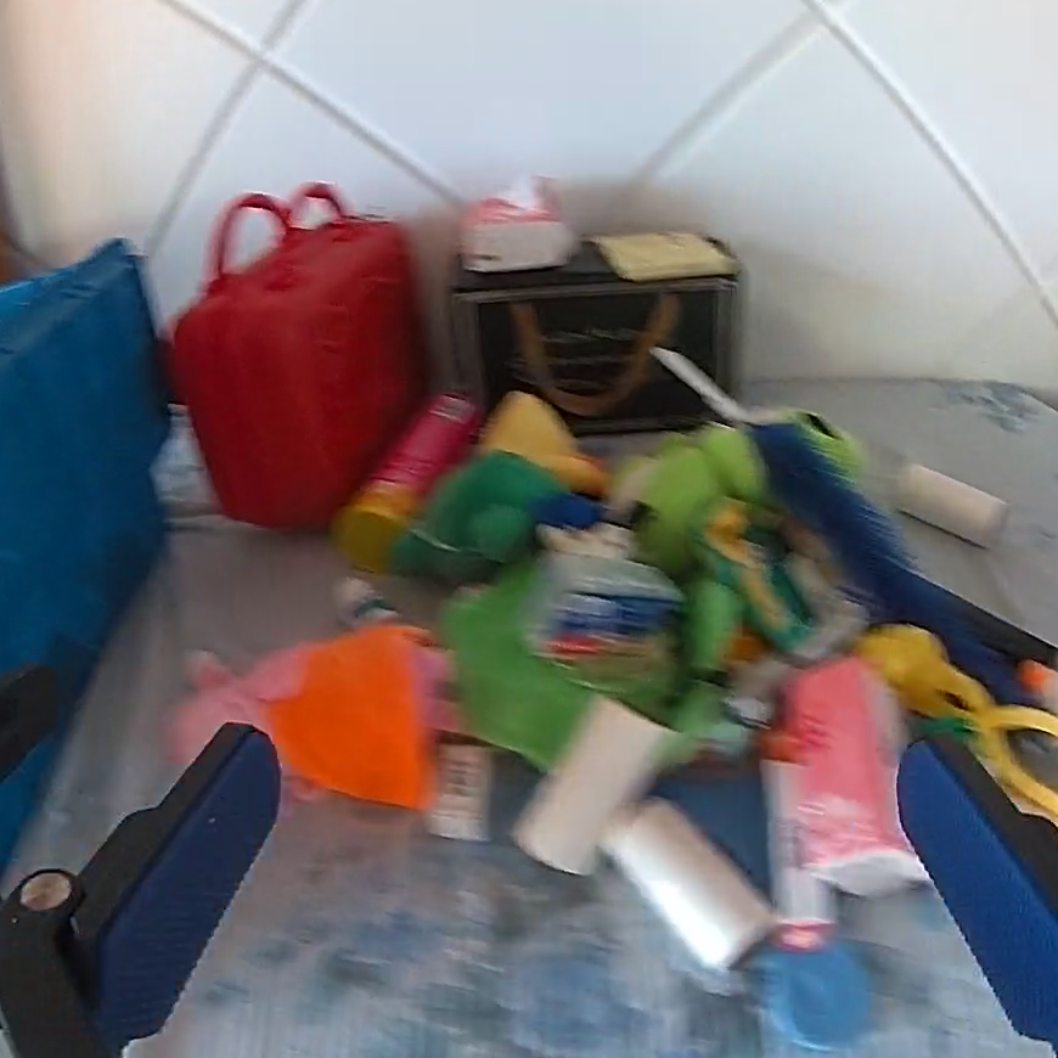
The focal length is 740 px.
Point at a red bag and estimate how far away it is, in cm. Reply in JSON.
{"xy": [296, 360], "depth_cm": 54.6}
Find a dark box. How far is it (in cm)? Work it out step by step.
Position in the image: (573, 332)
Edge pixels: (450, 333), (738, 341)
Span in the image = sqrt((738 - 450)^2 + (341 - 333)^2) = 288 px
True span ≈ 28.2 cm
Depth = focal length * true span / span in the image = 740 * 28.2 / 288 = 72.5 cm
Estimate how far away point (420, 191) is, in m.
0.745
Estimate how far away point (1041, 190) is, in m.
0.697
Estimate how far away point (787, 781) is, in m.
0.385
